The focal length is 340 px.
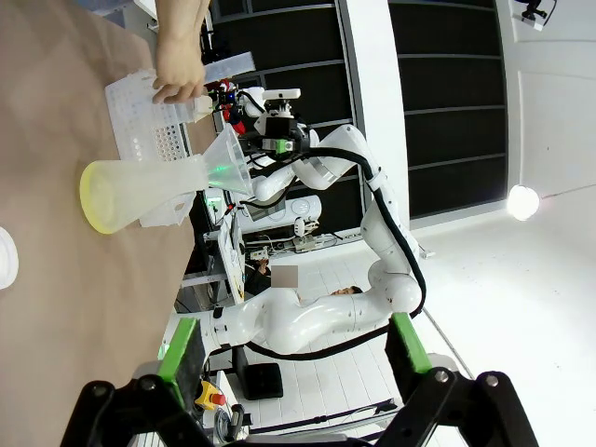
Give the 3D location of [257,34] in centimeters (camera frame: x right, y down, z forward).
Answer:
(-52.1, -264.4, 402.2)

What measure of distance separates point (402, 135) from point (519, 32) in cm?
305.1

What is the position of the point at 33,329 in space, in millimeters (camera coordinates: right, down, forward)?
(-242, 91, 233)

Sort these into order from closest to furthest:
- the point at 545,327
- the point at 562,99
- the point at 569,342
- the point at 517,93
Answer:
the point at 569,342 → the point at 545,327 → the point at 562,99 → the point at 517,93

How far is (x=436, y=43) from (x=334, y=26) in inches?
65.05

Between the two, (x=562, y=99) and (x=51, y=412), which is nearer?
(x=51, y=412)

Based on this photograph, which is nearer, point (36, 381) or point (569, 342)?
point (36, 381)

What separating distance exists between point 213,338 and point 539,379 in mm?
3311

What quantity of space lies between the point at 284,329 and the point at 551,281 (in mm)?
4532

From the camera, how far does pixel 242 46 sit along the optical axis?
4.061m

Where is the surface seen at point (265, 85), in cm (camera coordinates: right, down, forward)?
(-41.7, -201.2, 437.7)

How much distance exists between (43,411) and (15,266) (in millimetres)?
132

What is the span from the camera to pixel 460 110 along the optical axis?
15.848ft

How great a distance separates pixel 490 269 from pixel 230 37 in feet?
15.772

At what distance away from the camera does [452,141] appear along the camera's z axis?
197.61 inches

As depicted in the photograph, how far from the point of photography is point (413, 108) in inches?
185.28

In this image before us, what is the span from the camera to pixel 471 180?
5374mm

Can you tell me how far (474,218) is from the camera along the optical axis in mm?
5511

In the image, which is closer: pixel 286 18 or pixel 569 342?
pixel 569 342

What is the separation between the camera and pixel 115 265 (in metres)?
0.441

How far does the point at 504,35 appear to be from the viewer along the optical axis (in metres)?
4.473

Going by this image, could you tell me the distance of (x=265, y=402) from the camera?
284.3cm

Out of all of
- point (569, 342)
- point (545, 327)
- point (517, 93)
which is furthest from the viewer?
point (517, 93)
